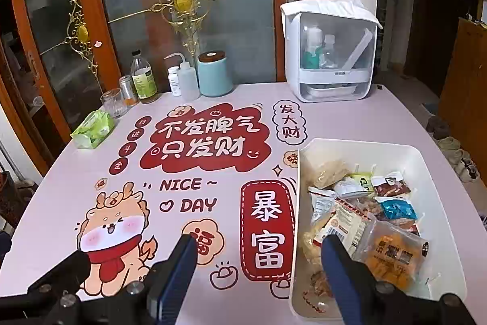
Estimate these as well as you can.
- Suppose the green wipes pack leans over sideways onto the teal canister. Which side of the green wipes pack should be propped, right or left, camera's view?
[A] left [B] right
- B
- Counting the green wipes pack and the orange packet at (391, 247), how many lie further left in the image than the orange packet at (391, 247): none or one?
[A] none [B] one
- B
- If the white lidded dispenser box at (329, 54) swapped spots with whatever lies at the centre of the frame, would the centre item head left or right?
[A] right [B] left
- A
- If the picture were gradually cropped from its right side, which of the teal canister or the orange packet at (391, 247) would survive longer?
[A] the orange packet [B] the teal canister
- B
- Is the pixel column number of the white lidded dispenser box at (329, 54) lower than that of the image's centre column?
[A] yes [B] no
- B
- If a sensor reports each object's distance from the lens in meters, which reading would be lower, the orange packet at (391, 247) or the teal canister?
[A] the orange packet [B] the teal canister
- A
